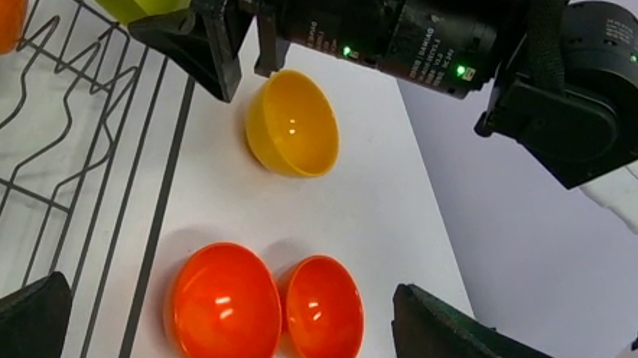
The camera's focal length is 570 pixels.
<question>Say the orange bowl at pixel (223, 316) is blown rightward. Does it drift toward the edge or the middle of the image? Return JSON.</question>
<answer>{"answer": "the middle"}</answer>
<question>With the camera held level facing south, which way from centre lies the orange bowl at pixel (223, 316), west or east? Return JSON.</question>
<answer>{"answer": "east"}</answer>
